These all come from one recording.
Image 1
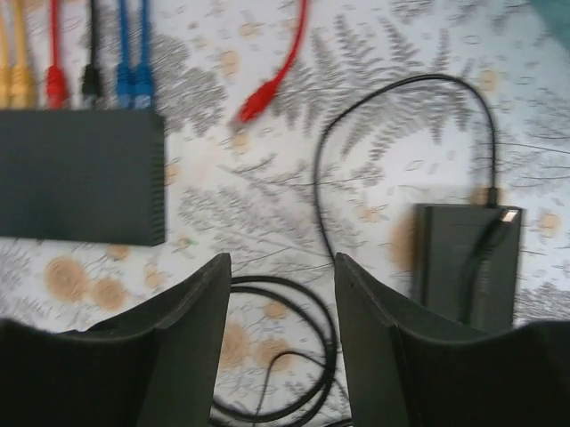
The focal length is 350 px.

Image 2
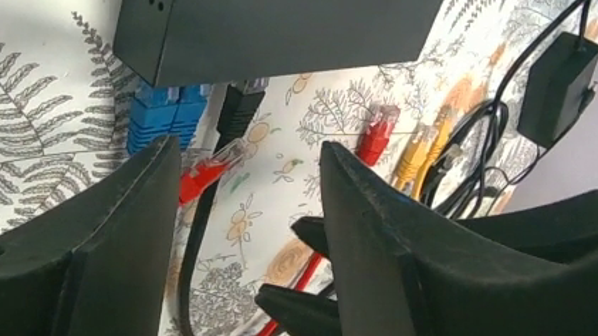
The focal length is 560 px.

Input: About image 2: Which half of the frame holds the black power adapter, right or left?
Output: Right
